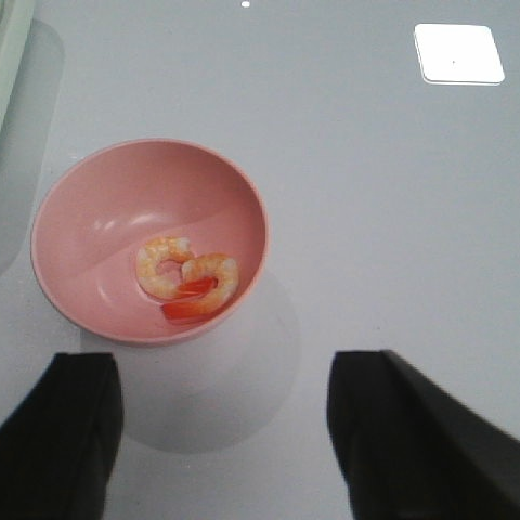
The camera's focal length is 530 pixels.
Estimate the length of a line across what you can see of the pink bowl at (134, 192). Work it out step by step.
True span ~ 13.3 cm
Opposite edges: (31, 241), (267, 241)
Span in pixels = 267 - 31 = 236 px
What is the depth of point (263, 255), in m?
0.30
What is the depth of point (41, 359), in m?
0.33
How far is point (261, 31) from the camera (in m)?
0.48
